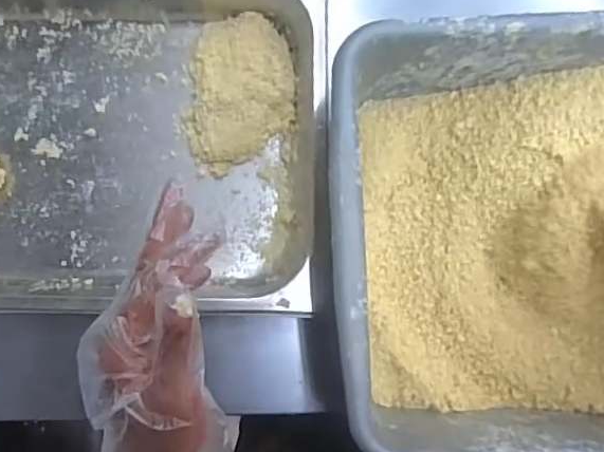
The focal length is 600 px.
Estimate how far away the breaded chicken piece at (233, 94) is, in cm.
59.4
